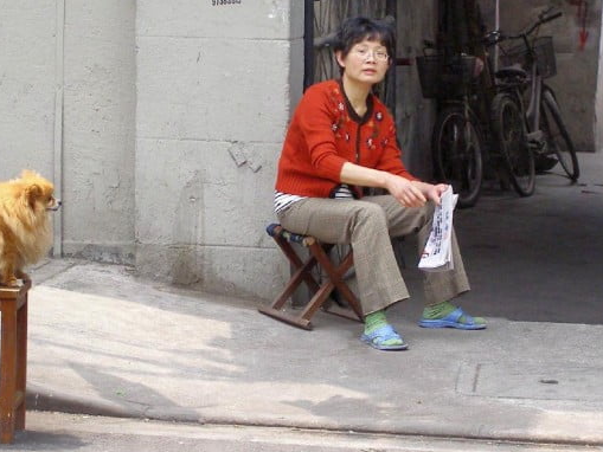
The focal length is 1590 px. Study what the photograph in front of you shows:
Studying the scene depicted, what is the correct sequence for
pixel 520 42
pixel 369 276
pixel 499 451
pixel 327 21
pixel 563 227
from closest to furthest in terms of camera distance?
pixel 499 451, pixel 369 276, pixel 327 21, pixel 563 227, pixel 520 42

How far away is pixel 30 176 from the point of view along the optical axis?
5.99 metres

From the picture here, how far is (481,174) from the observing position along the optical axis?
40.0ft

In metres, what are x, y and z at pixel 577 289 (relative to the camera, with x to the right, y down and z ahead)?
(1.58, 0.36, 9.05)

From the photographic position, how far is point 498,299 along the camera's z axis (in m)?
8.74

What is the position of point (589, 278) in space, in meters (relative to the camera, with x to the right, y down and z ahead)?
(1.71, 0.31, 9.36)

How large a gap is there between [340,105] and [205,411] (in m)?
1.69

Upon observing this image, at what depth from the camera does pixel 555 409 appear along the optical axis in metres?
6.39

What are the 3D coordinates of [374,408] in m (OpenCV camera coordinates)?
(0.30, 0.75, 6.49)

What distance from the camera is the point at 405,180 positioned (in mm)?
7209

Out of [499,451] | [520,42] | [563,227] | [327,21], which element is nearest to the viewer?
[499,451]

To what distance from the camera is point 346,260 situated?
7.40 meters

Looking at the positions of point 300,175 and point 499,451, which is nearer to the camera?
point 499,451

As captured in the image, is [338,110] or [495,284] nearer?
[338,110]

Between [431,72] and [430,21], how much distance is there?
66 centimetres

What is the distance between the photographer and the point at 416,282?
9.12 meters

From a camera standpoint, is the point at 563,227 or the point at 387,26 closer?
the point at 387,26

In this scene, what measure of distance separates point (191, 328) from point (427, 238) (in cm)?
118

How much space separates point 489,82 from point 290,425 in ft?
22.8

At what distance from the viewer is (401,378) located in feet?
22.5

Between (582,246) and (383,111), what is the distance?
3.27 metres

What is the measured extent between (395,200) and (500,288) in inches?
74.4

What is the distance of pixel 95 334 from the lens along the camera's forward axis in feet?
23.7
